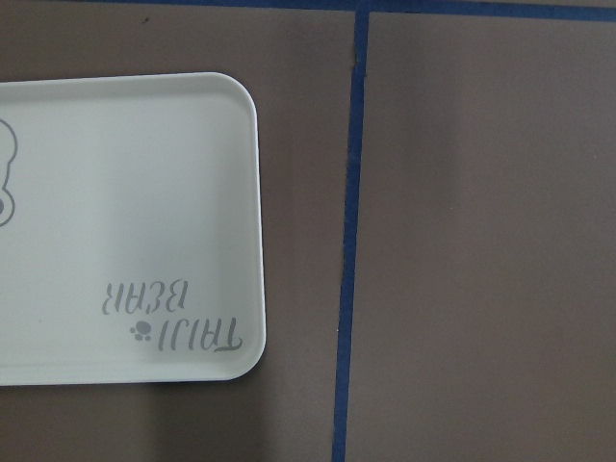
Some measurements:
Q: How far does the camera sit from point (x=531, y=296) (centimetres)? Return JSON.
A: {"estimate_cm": 33.7}
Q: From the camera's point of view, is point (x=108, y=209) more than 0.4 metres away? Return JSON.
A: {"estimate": false}
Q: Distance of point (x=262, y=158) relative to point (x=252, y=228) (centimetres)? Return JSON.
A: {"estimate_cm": 5.3}
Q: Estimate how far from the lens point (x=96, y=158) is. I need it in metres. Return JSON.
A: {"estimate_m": 0.335}
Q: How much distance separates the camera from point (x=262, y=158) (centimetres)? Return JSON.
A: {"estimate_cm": 33.4}
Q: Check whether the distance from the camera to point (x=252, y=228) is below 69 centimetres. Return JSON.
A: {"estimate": true}
